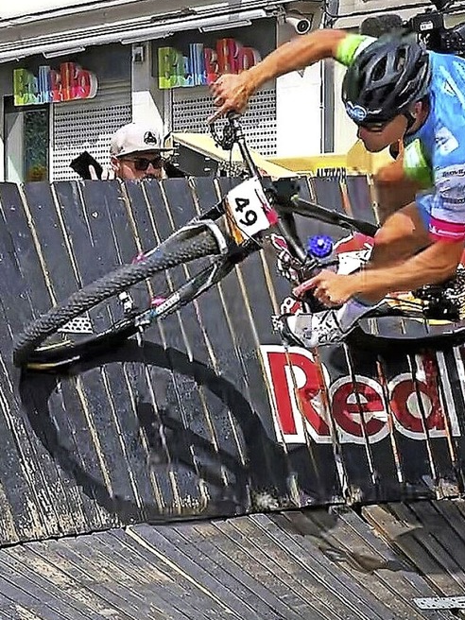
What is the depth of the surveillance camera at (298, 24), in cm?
1732.8
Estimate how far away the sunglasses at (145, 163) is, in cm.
772.7
